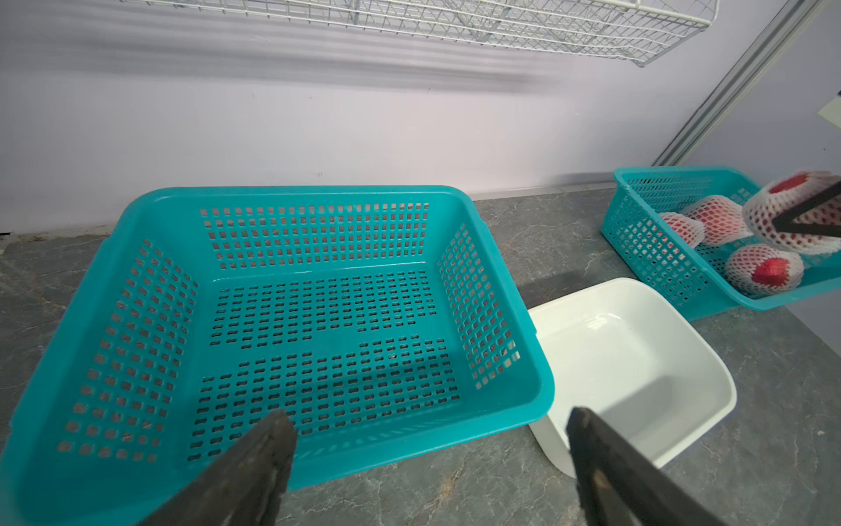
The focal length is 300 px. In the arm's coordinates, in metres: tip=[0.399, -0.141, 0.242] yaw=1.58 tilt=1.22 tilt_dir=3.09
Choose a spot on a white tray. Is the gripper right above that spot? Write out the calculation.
White tray: pixel (635, 366)
Where the gripper would land: (377, 505)
Gap right in the picture ≈ 0.325 m
Gap up in the picture ≈ 0.142 m
Picture right, in the arm's axes = (cos(yaw), sin(yaw)) = (cos(1.58), sin(1.58)) = (-0.009, 1.000)
Picture up, in the arm's axes = (-sin(yaw), cos(yaw)) = (-1.000, -0.009)
Move = gap right × picture right + gap up × picture up = 0.325 × (-0.009, 1.000) + 0.142 × (-1.000, -0.009) = (-0.145, 0.324) m
New position = tip + move = (0.399, -0.141) + (-0.145, 0.324) = (0.254, 0.183) m
Length of the move = √((-0.145)² + 0.324²) = 0.355 m
Lined up (within 0.02 m)? 0.355 ≥ 0.02, so no
